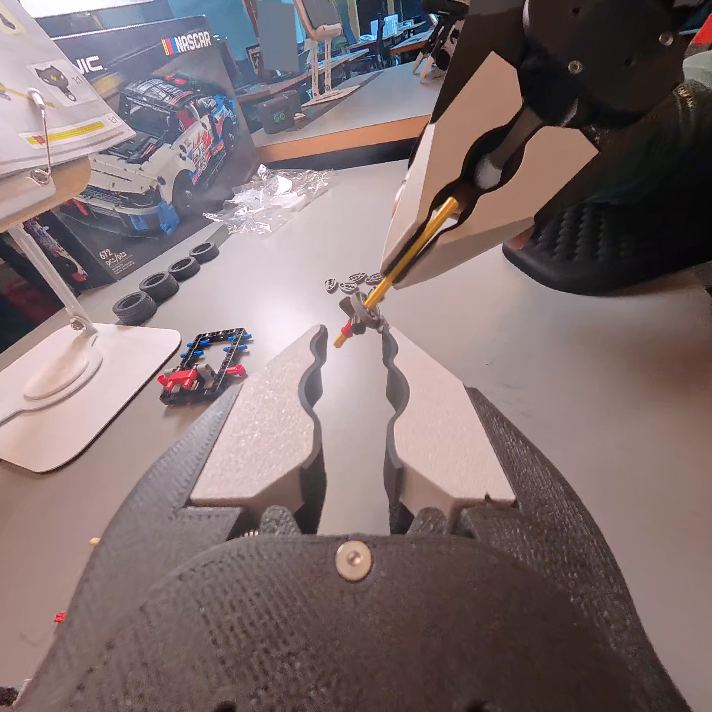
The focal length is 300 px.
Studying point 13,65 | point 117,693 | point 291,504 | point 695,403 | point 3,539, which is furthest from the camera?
point 13,65

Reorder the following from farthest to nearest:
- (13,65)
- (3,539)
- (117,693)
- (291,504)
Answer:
(13,65) → (3,539) → (291,504) → (117,693)

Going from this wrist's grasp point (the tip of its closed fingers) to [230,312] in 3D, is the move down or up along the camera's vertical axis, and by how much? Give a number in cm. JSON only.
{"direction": "up", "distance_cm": 3.7}

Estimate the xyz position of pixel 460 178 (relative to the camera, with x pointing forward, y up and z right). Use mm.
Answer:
(128, 76, 44)

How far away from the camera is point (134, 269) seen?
1.637ft

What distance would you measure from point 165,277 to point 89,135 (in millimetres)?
155

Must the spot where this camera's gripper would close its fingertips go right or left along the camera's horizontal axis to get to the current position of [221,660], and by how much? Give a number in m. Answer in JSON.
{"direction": "left", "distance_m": 0.018}

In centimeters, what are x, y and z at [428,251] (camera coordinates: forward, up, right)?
(12.8, 4.5, 3.1)

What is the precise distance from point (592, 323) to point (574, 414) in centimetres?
9.1

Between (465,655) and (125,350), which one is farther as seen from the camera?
(125,350)

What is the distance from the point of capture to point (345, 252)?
1.302 feet

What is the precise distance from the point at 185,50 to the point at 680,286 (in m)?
0.73

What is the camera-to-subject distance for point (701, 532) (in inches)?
5.55

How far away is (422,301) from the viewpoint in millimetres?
296

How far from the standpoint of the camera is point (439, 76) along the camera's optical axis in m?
0.88

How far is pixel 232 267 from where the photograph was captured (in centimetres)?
43.4

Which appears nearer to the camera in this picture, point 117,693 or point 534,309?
point 117,693

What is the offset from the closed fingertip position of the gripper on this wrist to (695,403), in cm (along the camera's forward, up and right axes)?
(2.7, -4.3, 20.5)

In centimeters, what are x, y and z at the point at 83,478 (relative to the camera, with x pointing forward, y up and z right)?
(23.3, -9.6, -21.2)

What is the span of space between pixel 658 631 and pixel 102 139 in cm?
54.8

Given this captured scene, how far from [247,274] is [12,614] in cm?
35.8

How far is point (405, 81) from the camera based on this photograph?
0.93 meters

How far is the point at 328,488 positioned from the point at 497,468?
14.3 cm

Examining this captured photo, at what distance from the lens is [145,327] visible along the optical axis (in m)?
0.36

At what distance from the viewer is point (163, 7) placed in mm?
481

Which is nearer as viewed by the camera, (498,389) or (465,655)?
(465,655)

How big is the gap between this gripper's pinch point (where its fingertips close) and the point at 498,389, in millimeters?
125
